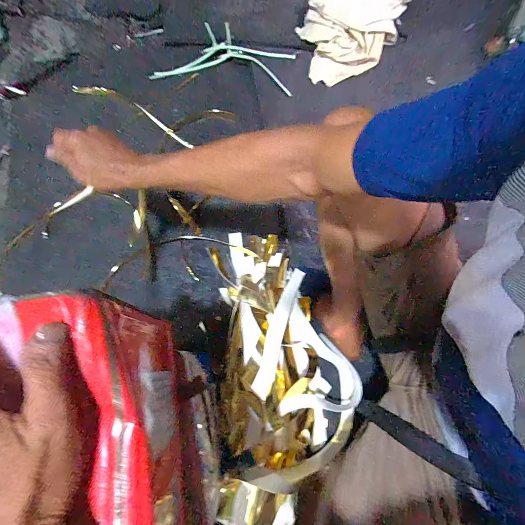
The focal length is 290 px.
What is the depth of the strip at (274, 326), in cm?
59.9
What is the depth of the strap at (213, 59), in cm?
77.8
